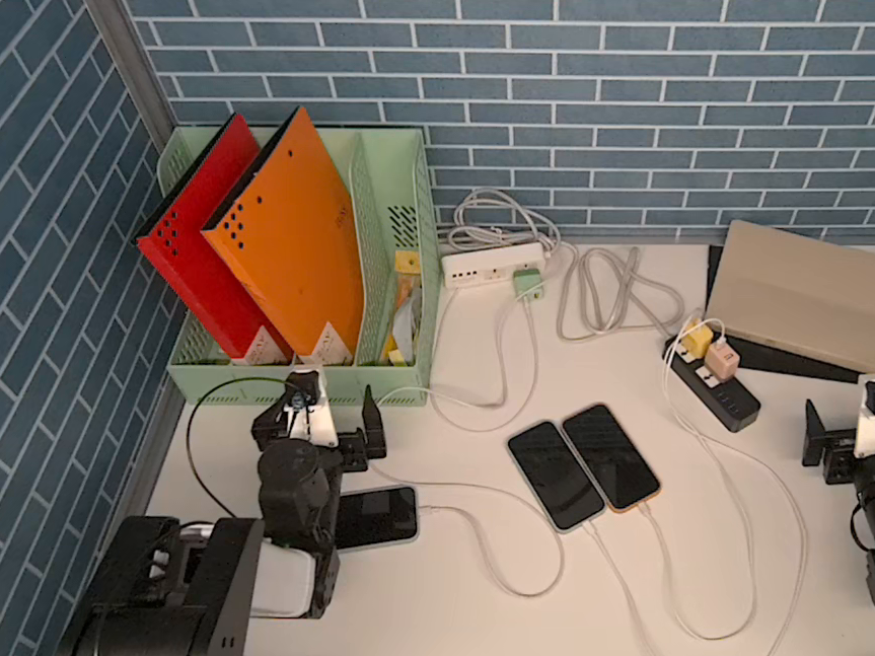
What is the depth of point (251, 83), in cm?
104.3
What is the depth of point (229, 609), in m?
0.474
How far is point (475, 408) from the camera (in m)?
0.995
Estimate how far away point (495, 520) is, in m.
0.928
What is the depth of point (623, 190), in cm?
118.8
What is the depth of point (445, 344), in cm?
110.6
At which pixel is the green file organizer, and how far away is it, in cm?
(183, 151), 100.2 cm
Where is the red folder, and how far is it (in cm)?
(177, 239), 84.0 cm
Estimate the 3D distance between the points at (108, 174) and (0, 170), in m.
0.196
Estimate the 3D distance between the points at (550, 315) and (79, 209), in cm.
63.1
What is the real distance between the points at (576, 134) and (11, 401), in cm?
77.3
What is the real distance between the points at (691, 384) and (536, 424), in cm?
22.8
